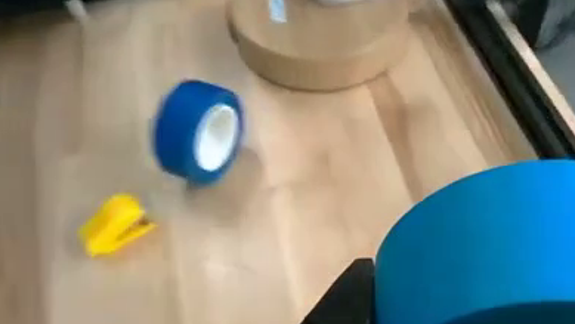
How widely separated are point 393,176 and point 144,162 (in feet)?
0.56

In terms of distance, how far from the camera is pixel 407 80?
0.36 m

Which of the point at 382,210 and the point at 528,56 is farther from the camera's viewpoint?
the point at 528,56

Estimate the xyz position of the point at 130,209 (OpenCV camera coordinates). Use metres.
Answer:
(-0.090, 0.028, 0.298)

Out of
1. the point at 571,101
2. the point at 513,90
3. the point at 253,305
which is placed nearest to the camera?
the point at 253,305

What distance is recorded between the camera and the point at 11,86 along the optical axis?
409 mm

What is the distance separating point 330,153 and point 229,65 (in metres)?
0.12

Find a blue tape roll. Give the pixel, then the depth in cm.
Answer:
[552, 299], 5.0 cm

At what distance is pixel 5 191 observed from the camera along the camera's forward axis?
1.138 ft

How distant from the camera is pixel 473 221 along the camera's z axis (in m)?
0.06

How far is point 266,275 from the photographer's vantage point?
0.933 ft

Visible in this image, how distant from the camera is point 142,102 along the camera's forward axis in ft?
1.25

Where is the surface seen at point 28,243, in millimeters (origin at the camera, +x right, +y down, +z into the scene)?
(-158, 51, 320)

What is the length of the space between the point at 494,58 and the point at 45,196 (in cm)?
33.2

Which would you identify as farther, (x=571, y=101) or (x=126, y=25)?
(x=571, y=101)

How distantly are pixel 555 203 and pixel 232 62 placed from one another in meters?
0.36

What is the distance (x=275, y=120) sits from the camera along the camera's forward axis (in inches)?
14.04

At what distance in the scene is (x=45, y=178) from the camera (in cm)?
35.0
